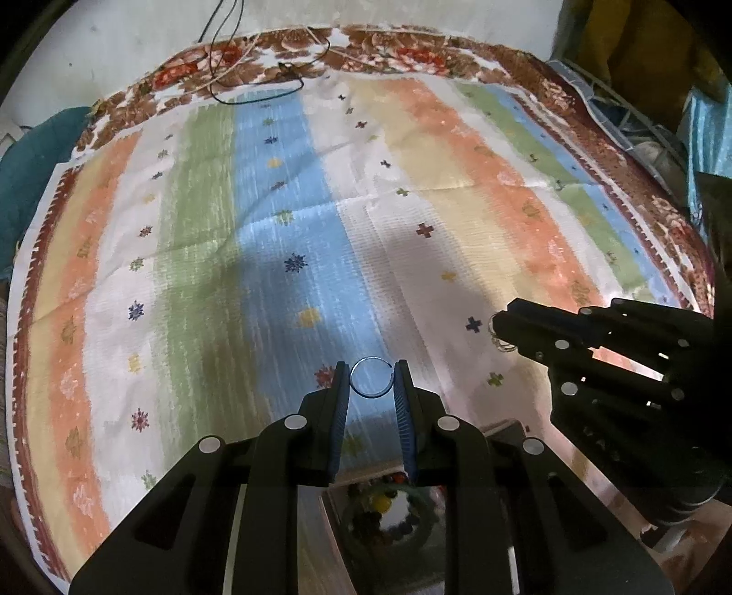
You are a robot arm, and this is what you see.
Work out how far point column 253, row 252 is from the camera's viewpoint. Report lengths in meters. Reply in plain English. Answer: It's 0.271 metres away.
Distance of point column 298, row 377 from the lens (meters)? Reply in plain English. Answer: 0.224 metres from the camera.
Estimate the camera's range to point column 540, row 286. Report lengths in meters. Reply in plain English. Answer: The camera is 0.294 metres from point column 540, row 286.
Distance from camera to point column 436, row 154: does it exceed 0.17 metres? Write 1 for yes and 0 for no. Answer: 1
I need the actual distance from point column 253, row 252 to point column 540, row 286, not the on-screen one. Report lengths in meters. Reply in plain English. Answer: Looks like 0.328 metres.
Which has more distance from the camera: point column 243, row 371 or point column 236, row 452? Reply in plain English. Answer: Probably point column 243, row 371.
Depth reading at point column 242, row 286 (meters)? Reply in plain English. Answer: About 0.254 metres.
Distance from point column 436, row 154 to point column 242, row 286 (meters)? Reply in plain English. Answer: Best guess: 0.325 metres.
